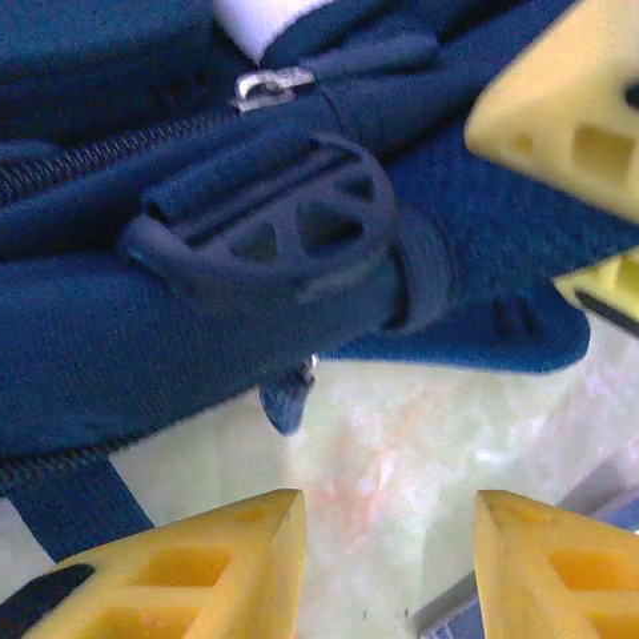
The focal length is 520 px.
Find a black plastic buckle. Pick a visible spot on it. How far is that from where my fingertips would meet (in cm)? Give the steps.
Where the fingertips would meet: pixel (389, 482), depth ≈ 9.5 cm
Black plastic buckle: pixel (305, 229), depth ≈ 7.4 cm
Ahead = object depth − fingertip depth = 7.4 − 9.5 = -2.1 cm
Right of the fingertips ≈ -1.2 cm
Down from the fingertips ≈ -4.2 cm
Distance = √(ahead² + right² + down²) = √((-2.1)² + (-1.2)² + (-4.2)²) = 4.8 cm
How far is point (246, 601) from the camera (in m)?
0.061
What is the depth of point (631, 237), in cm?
8.3
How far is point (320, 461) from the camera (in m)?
0.213
